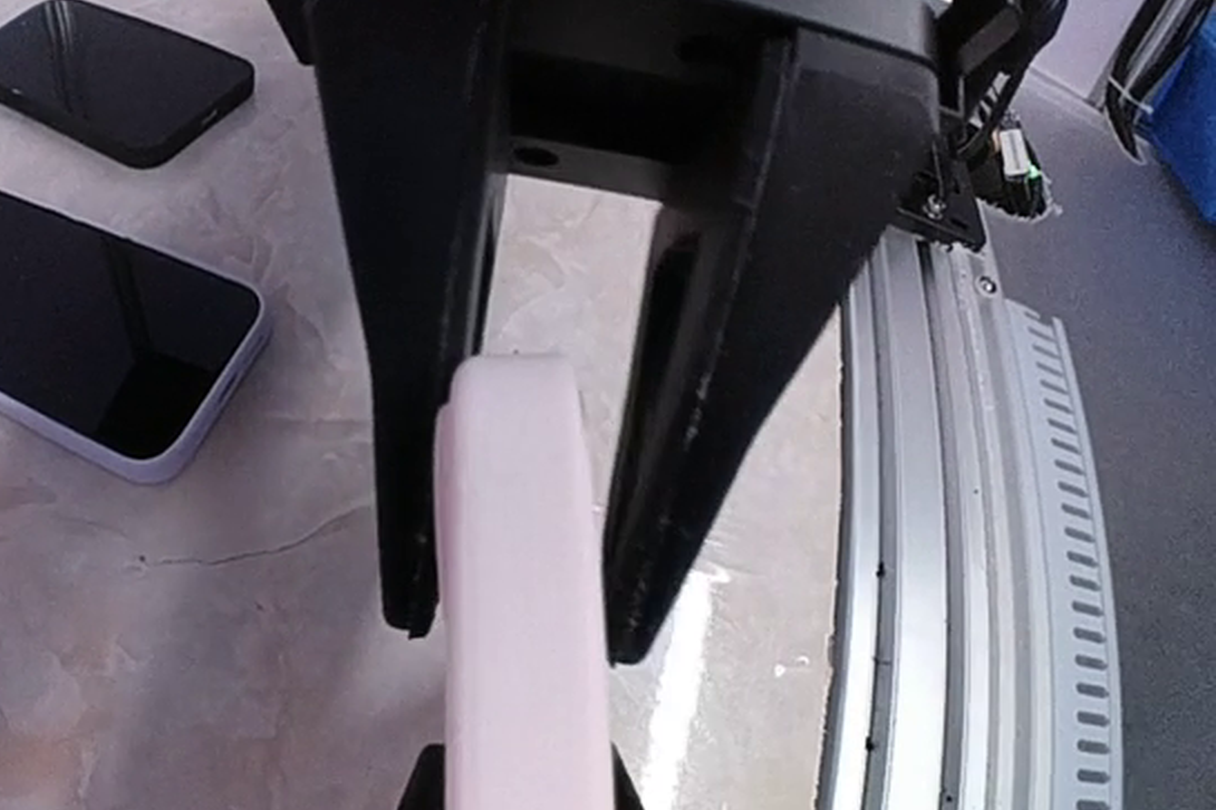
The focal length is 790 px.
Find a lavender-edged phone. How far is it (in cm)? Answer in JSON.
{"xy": [59, 324], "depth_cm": 22.4}
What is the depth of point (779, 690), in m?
0.206
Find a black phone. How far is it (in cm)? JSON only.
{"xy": [103, 81], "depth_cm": 29.9}
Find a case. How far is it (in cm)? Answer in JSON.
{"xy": [514, 741], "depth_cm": 5.7}
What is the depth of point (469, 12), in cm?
7.3
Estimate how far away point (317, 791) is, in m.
0.173
